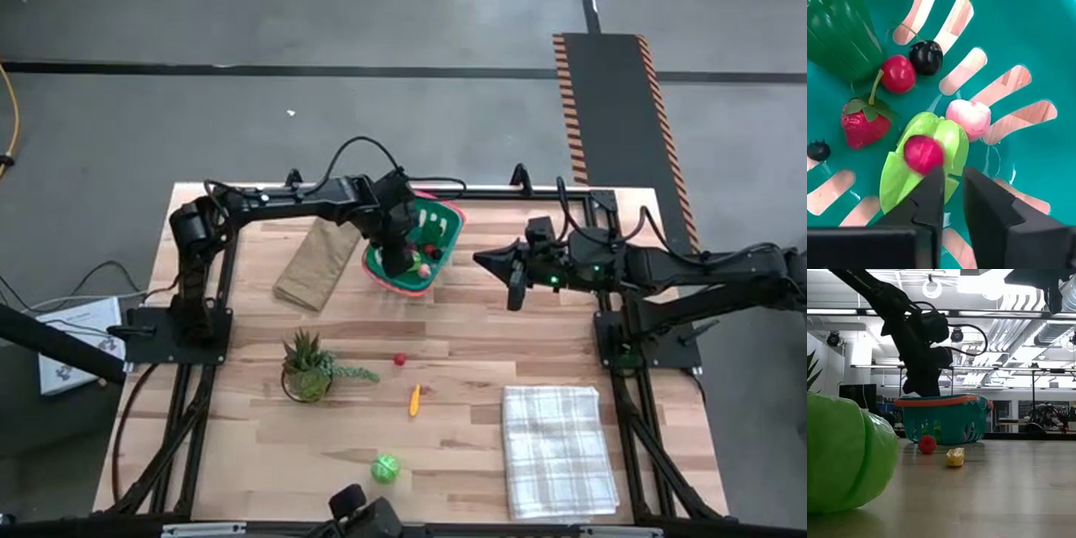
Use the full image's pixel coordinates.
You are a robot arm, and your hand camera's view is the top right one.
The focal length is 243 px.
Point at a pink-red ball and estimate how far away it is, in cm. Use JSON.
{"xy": [923, 152], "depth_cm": 13.9}
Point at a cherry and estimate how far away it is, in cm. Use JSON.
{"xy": [898, 74], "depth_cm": 16.3}
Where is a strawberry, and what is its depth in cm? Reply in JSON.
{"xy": [865, 127], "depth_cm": 15.0}
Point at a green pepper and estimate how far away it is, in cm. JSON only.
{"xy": [837, 34], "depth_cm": 13.8}
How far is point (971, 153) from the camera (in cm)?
18.8
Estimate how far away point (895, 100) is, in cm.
17.8
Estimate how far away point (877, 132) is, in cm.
15.5
